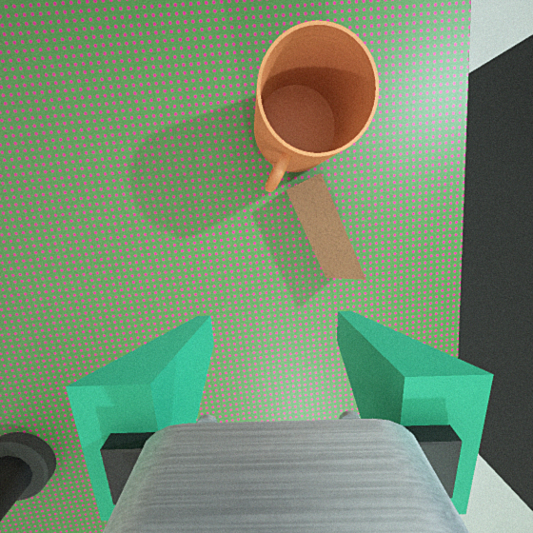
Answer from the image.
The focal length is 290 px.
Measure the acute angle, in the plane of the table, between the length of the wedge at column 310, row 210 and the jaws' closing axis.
66 deg
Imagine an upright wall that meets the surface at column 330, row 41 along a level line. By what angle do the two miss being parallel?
0 deg
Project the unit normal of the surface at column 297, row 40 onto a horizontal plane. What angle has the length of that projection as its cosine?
0 deg
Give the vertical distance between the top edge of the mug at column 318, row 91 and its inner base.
4.3 inches
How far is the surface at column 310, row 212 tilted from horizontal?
66 deg
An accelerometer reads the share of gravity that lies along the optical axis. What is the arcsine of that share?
78 deg
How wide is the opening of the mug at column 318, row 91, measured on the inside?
3.6 inches
